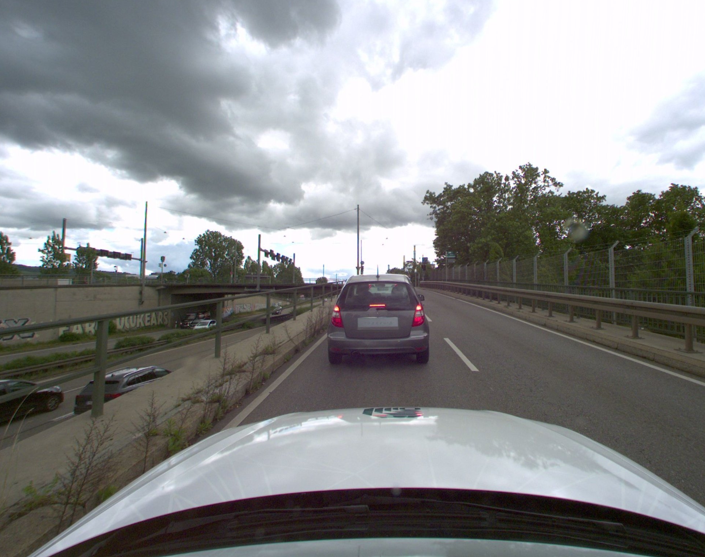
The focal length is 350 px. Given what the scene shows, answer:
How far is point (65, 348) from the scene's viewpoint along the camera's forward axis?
121 ft

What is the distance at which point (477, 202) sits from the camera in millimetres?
34027

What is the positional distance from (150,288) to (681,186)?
85.5 meters

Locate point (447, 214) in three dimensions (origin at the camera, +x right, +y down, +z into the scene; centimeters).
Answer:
(1250, -815, 4409)

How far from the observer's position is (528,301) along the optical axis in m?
14.4

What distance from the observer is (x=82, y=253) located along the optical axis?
193 feet

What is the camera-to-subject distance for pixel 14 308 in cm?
3608

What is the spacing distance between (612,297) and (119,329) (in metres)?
54.7

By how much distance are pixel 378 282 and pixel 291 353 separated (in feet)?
7.31

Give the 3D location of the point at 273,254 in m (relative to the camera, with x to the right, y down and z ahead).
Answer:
(-13.82, -4.39, 66.63)

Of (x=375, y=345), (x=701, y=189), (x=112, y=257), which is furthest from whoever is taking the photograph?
(x=112, y=257)

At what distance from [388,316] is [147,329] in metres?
55.8

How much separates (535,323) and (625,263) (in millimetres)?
2947

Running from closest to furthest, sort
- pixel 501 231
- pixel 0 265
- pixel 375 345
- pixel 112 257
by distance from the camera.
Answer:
pixel 375 345, pixel 501 231, pixel 0 265, pixel 112 257

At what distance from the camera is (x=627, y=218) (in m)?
55.1

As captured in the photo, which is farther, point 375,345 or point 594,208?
point 594,208

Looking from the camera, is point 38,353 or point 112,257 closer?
point 38,353

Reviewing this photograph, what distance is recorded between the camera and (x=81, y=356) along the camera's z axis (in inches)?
969

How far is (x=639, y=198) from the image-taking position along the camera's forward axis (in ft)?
183

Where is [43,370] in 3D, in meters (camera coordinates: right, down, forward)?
(-17.43, 5.21, 22.32)

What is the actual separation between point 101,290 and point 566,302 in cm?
5155

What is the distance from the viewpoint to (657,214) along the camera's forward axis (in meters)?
50.6

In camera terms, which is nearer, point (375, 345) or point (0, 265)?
point (375, 345)
